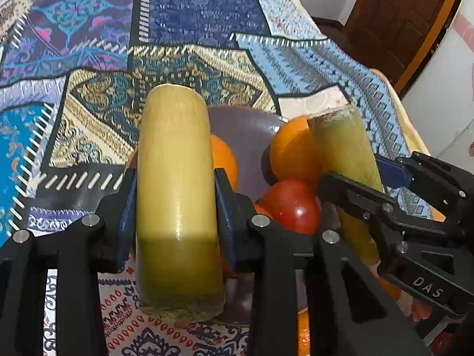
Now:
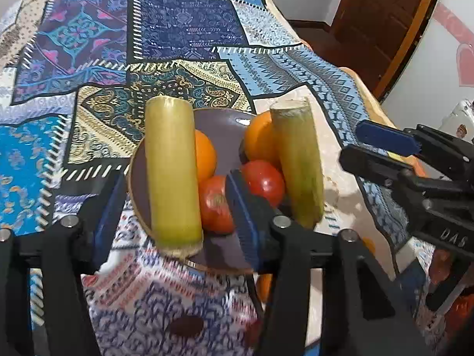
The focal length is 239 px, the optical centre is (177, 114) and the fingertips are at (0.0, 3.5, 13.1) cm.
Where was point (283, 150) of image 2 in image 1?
[330, 168]
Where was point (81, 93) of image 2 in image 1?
[72, 79]
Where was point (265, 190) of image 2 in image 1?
[298, 222]
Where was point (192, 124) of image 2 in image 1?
[206, 125]
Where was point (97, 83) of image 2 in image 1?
[92, 67]
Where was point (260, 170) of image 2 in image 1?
[294, 195]
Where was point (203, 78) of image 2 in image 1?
[219, 68]
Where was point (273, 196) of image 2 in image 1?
[307, 228]
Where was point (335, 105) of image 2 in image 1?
[369, 112]
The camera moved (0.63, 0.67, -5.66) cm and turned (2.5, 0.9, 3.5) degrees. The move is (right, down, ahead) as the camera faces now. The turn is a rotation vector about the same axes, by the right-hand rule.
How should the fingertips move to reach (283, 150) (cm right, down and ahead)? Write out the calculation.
Same point in image 1: (330, 168)
Lens distortion: too large to triangulate
Depth by eye ≈ 17.6 cm
Right of the camera ≈ 8.4 cm
Down from the camera ≈ 2.9 cm
From the fingertips = (right, down, depth) − fingertips = (8.4, 2.9, 17.6) − (0.0, 3.5, 13.1) = (8.4, -0.6, 4.5) cm
Is that point where the fingertips would close? no
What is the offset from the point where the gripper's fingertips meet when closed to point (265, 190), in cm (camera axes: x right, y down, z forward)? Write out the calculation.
Same point in image 1: (298, 222)
Lens distortion: too large to triangulate
Depth by eye ≈ 18.0 cm
Right of the camera ≈ 7.2 cm
Down from the camera ≈ 6.2 cm
From the fingertips = (right, down, depth) − fingertips = (7.2, 6.2, 18.0) − (0.0, 3.5, 13.1) = (7.2, 2.7, 4.9) cm
Is that point where the fingertips would close? no
